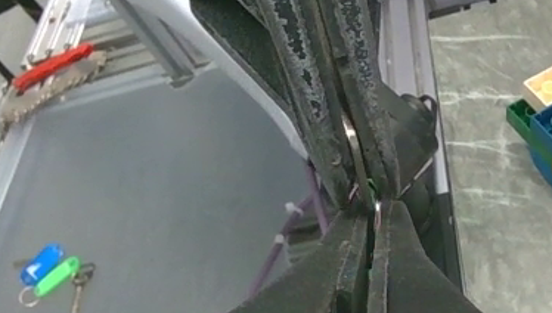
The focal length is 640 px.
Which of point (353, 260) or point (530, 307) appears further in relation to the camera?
point (530, 307)

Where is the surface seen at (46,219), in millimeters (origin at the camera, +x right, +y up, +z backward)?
(-239, -66, -742)

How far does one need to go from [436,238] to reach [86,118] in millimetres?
481

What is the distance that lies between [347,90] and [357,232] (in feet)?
0.087

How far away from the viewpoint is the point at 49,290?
2.209 feet

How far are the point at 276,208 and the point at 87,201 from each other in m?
0.232

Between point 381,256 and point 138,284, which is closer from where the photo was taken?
point 381,256

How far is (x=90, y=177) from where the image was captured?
753mm

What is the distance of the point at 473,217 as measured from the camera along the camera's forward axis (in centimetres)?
52.0

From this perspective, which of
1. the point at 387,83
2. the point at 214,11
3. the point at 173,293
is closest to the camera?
the point at 214,11

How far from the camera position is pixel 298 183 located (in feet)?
2.028

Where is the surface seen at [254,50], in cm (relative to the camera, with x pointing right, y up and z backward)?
(-0.5, 2.5, -15.6)

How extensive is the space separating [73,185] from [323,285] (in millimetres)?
702

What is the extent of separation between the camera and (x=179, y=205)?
2.197ft

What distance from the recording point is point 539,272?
0.467m

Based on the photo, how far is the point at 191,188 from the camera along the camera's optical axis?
0.677 m

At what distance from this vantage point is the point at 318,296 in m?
0.089
